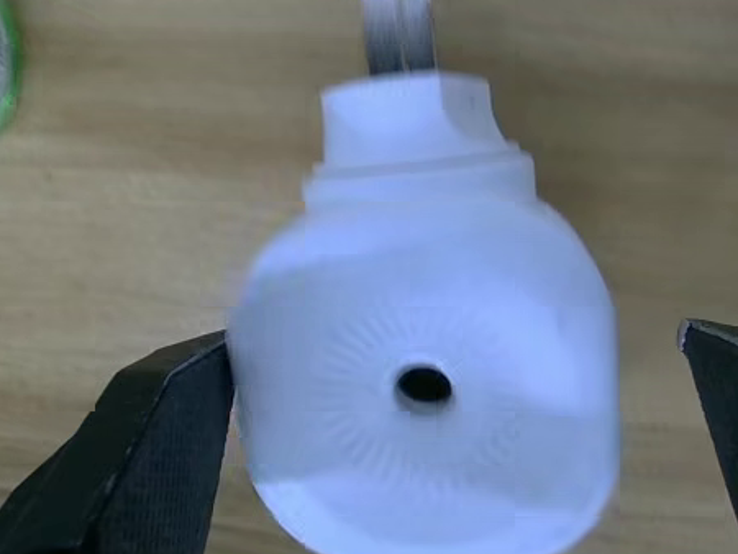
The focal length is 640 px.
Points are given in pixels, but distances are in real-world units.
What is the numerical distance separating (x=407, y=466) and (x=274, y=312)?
0.028 metres

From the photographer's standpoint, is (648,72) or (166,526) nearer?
(166,526)

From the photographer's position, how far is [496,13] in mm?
116

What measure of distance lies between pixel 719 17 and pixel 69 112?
0.424 feet

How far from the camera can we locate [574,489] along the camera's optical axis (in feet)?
0.281

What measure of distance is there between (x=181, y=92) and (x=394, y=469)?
87 mm

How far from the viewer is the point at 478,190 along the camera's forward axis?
0.087 m

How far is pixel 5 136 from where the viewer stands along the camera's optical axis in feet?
0.464

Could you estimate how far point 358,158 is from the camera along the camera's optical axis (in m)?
0.095

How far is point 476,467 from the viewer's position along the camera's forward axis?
0.087 metres

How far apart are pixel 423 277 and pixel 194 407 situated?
3.4cm

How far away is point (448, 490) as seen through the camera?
0.289 feet

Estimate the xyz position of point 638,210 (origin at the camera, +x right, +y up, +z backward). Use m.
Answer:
(0.052, 0.012, -0.118)

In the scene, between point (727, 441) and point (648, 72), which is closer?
point (727, 441)

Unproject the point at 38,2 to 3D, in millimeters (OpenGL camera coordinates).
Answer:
(-67, 56, -133)

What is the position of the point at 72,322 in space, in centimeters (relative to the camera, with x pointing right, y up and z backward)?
(-6.7, -1.0, -14.9)

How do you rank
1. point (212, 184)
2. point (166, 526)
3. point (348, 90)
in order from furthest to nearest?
point (212, 184), point (348, 90), point (166, 526)

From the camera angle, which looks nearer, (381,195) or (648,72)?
(381,195)

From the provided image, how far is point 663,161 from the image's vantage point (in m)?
0.116

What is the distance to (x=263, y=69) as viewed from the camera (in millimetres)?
126

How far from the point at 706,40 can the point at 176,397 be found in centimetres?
10.8

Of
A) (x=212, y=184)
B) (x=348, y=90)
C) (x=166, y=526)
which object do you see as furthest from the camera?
(x=212, y=184)
